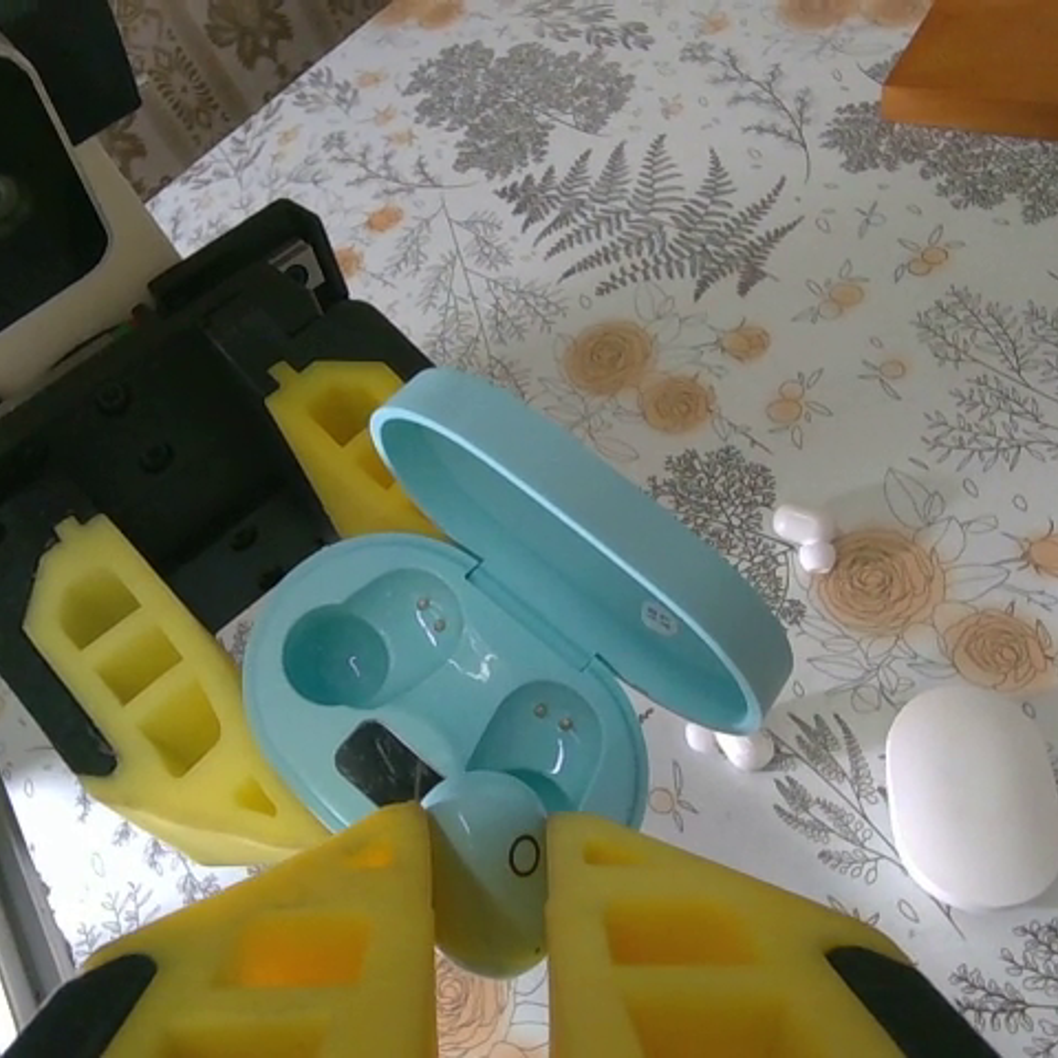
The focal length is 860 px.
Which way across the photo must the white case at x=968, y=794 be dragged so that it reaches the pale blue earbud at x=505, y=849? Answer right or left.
left

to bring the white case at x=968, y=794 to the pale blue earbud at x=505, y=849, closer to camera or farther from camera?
closer

